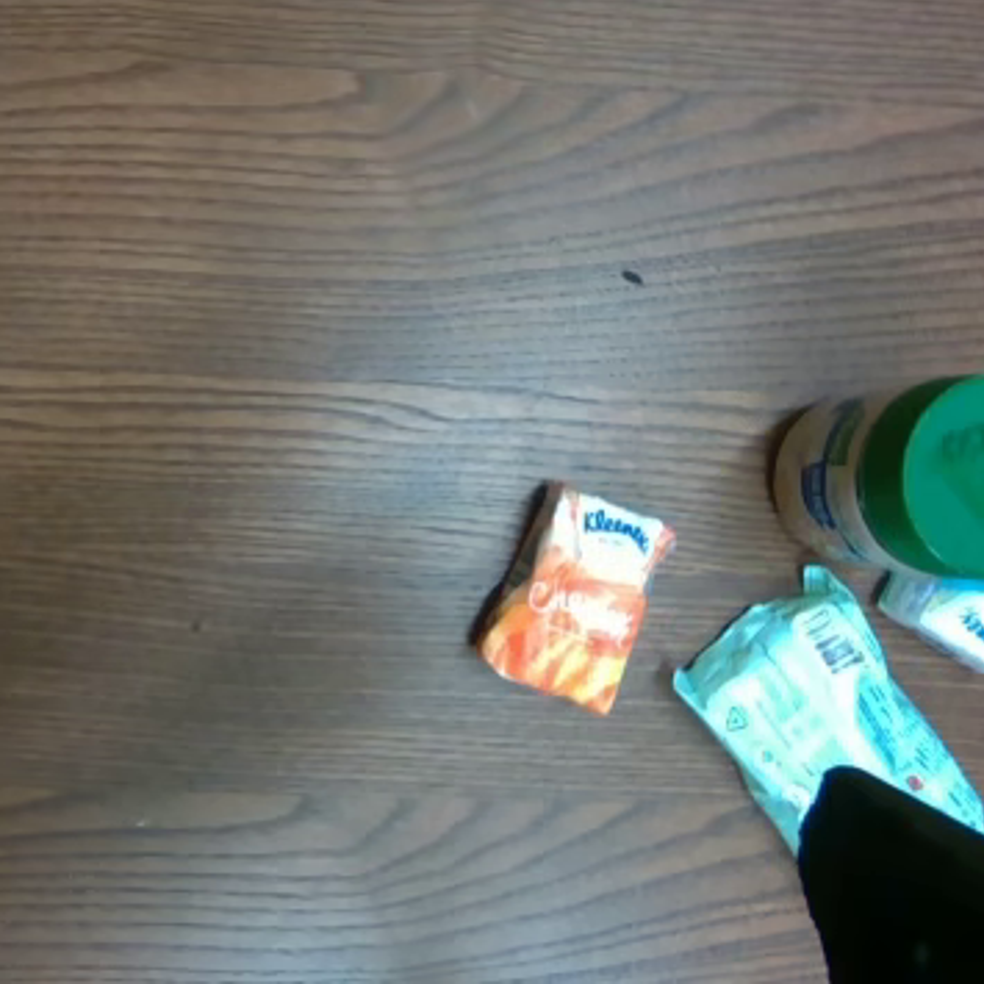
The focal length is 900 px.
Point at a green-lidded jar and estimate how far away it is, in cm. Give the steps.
Position in the image: (941, 472)
Opposite edges: (938, 381), (938, 575)
Span in the image = 575 - 381 = 194 px
True span ~ 6.1 cm
Depth = focal length * true span / span in the image = 900 * 6.1 / 194 = 28.3 cm
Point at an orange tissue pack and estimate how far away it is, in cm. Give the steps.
Position in the image: (566, 619)
Opposite edges: (540, 688), (609, 504)
Span in the image = sqrt((609 - 540)**2 + (688 - 504)**2) = 197 px
True span ~ 7.2 cm
Depth = focal length * true span / span in the image = 900 * 7.2 / 197 = 32.9 cm
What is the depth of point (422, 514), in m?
0.36
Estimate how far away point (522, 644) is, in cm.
33.1
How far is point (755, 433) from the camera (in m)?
0.36
